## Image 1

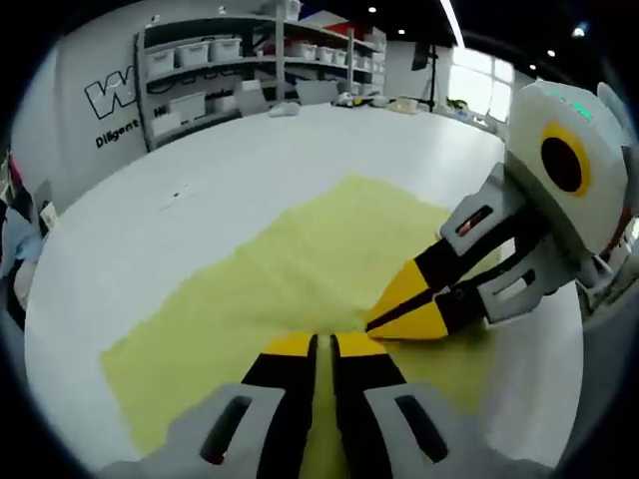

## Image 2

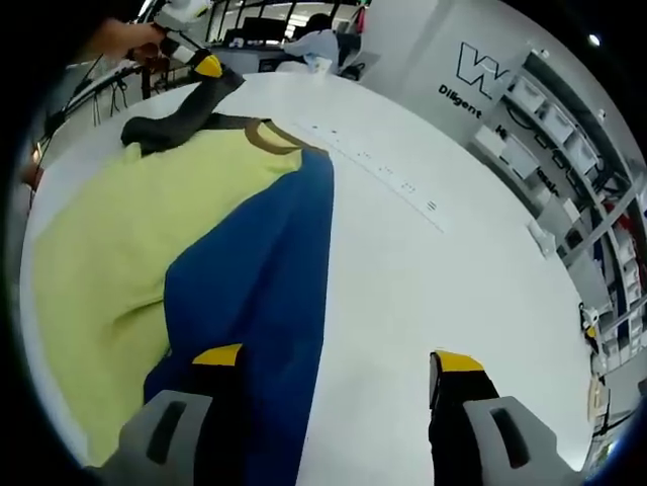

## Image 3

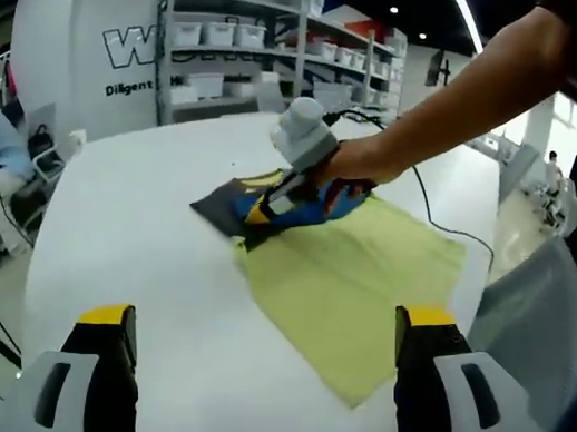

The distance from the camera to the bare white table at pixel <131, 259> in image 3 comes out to 27.0 cm.
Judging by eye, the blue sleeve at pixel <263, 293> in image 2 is 13.7 cm from the camera.
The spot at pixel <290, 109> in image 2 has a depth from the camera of 34.3 cm.
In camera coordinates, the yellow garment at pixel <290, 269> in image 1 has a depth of 16.3 cm.
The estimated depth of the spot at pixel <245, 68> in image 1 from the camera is 193.9 cm.
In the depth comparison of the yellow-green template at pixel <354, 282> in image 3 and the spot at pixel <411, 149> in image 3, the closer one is the spot at pixel <411, 149> in image 3.
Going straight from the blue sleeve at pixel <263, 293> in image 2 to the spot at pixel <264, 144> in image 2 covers 20.6 cm.
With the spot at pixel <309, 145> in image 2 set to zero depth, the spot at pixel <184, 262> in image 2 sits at -16.6 cm.
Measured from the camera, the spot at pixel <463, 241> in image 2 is 26.8 cm away.
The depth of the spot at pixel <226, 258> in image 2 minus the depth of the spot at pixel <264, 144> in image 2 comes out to -12.2 cm.
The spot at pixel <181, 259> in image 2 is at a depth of 10.4 cm.
